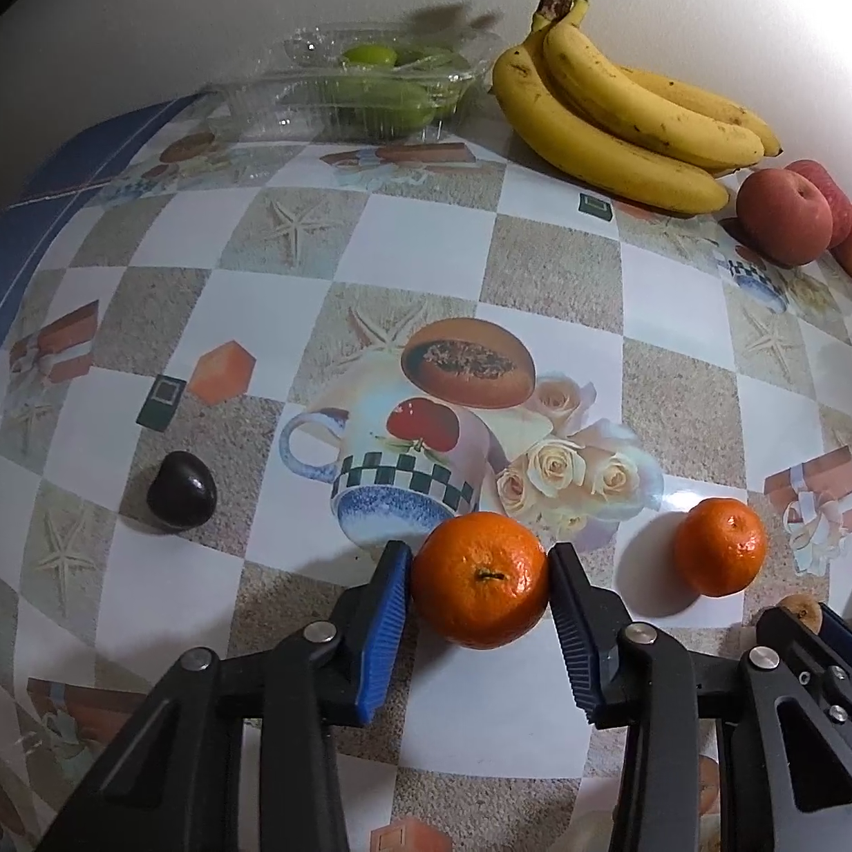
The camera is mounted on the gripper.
Would a 1.9 inches slot accommodate the larger orange at pixel (480, 569) widthwise? Return a boolean.
true
What's the camera depth reading for the smaller orange at pixel (718, 538) (inches)?
Somewhere near 4.9 inches.
Which one is closer up, the larger orange at pixel (480, 569) or the small brown fruit at pixel (803, 607)?
It looks like the larger orange is nearer.
